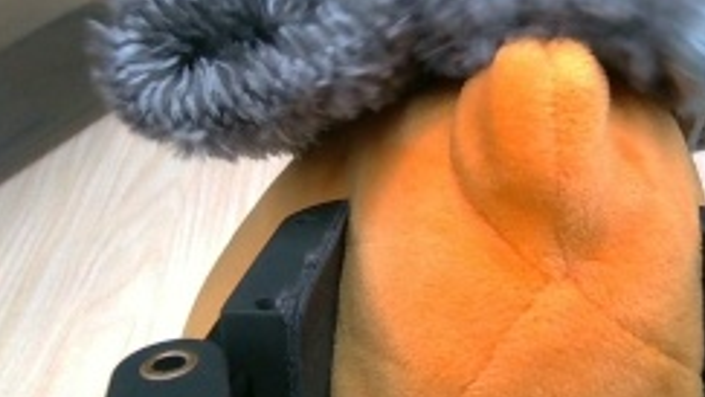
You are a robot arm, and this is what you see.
Of the two, the point at [91, 236] and the point at [610, 375], which one is farther back?
the point at [91, 236]
How far away does the orange plush toy located at [520, 337] sit from the point where this was shot?
7.4 centimetres
Depth estimate for the point at [36, 215], please.
30.9 centimetres
What's the depth to the point at [546, 102]?
7.2 centimetres
Give me the depth of the point at [320, 210].
9.6 centimetres
